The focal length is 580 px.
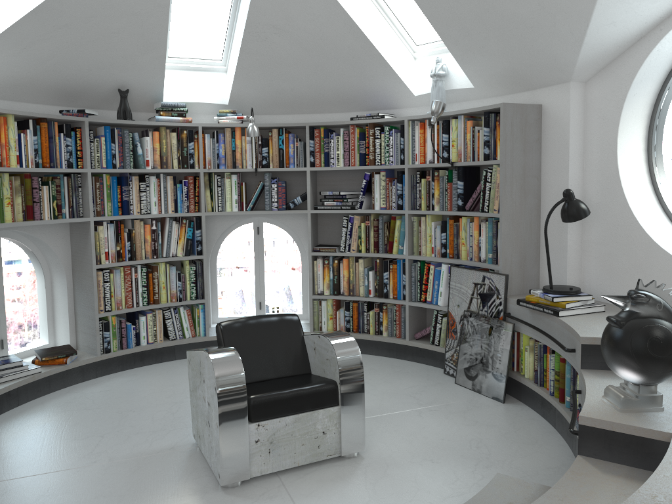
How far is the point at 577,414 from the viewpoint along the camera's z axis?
2730mm

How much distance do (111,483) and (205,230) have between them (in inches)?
98.1

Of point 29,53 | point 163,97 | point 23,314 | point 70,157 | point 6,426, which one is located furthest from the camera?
point 23,314

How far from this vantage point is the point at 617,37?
3474 millimetres

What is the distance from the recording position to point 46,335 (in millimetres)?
14160

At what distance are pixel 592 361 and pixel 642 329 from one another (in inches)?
26.5

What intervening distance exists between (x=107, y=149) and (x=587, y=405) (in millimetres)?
3891

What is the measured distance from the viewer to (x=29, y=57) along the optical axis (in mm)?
4042

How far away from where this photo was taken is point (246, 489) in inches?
114

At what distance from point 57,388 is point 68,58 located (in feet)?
8.03

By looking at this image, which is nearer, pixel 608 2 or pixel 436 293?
pixel 608 2

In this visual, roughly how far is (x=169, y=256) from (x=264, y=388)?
2319 mm

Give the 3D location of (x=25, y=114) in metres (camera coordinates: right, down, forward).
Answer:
(-2.18, -0.84, 4.08)

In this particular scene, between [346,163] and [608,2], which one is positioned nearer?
[608,2]

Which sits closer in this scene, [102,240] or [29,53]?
[29,53]

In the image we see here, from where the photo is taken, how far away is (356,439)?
3195mm

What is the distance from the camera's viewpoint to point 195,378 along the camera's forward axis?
3293mm

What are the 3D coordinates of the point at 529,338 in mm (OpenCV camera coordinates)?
(1332, 719, 4009)

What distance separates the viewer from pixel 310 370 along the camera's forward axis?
3.49m

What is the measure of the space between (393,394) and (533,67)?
2.48 meters

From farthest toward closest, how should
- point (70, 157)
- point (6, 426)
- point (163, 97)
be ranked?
point (163, 97), point (70, 157), point (6, 426)

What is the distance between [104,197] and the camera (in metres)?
4.71

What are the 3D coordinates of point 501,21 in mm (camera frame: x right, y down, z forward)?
(1053, -1351, 3697)
